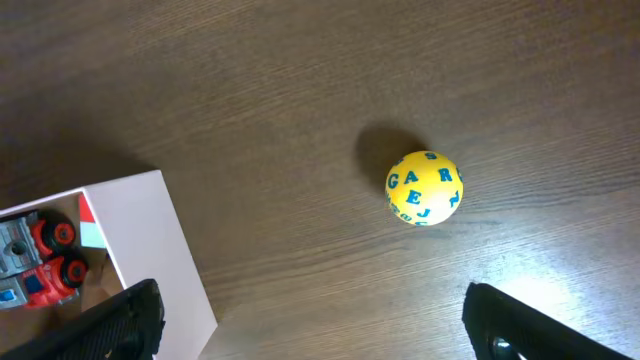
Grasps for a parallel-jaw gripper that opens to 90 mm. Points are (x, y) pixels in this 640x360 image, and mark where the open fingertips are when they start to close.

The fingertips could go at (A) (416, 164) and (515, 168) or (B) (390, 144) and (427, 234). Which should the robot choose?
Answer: B

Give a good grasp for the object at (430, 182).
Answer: [[391, 224], [450, 146]]

